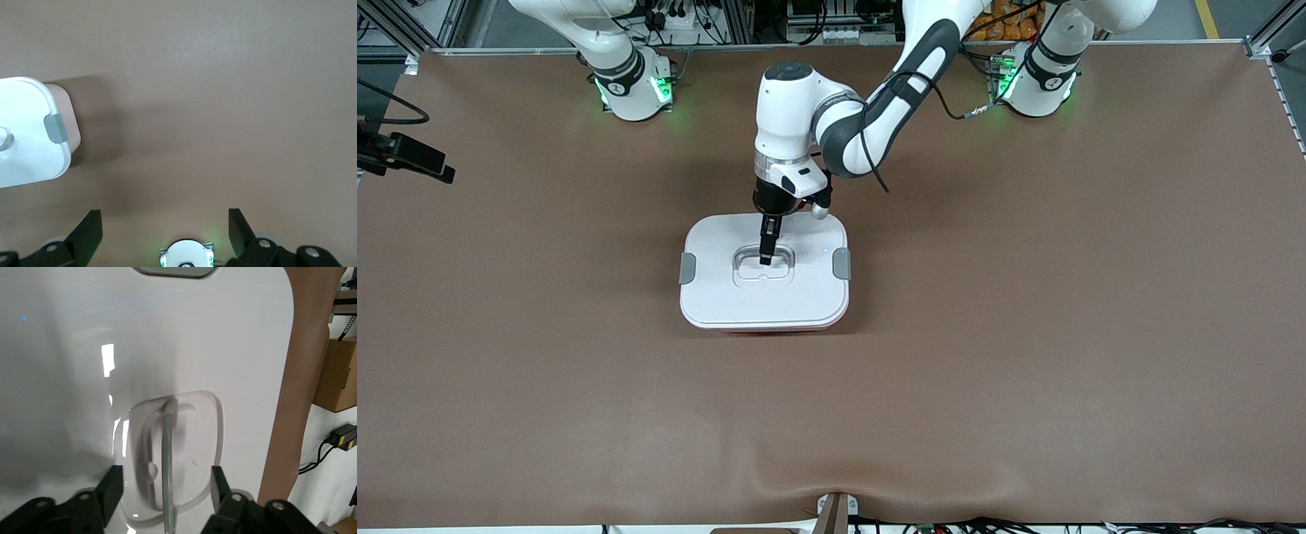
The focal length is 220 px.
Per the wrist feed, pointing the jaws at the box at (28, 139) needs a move up.
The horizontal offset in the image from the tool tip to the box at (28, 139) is thirty-two centimetres to the left.
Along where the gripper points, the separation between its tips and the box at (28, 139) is thirty-one centimetres.
